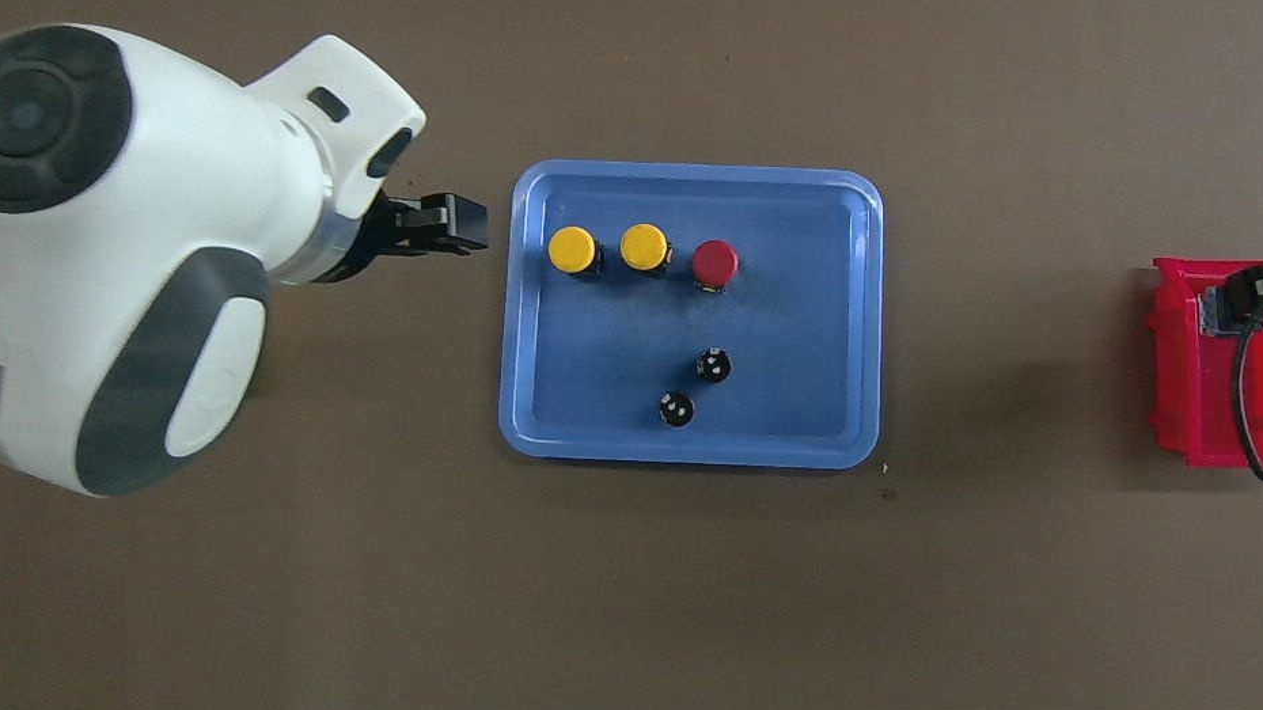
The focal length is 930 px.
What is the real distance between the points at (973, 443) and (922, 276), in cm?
15.7
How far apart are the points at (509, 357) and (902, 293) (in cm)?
35.9
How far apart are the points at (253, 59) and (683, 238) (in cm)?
44.2
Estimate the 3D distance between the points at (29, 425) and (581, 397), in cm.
52.9
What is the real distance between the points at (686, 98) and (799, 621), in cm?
48.5
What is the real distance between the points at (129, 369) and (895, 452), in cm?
64.0
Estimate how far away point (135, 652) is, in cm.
81.2
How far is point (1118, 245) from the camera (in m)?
0.853
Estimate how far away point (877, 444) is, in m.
0.827
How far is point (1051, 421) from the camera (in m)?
0.842
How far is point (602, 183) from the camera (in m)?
0.852
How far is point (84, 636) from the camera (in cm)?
81.3
